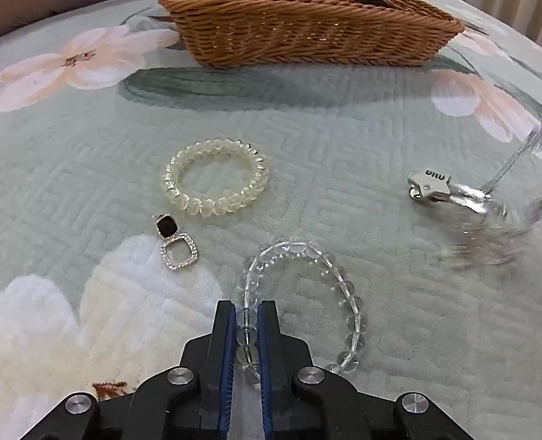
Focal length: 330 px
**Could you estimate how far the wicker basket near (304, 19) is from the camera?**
about 215 millimeters

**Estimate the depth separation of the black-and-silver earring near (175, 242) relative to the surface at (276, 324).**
about 35 millimeters

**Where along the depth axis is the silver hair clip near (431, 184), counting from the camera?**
about 164 millimeters

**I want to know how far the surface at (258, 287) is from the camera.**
about 132 millimeters

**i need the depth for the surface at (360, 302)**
about 130 millimeters

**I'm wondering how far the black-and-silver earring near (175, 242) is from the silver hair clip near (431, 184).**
about 134 millimeters

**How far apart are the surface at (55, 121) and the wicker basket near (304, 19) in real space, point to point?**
about 198 millimeters

